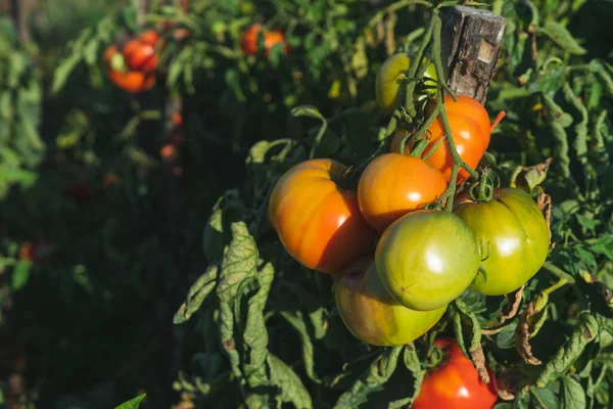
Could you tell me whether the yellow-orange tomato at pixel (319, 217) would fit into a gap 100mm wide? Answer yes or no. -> yes
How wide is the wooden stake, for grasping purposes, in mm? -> 44mm
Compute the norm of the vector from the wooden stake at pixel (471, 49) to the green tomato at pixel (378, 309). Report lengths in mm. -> 214mm
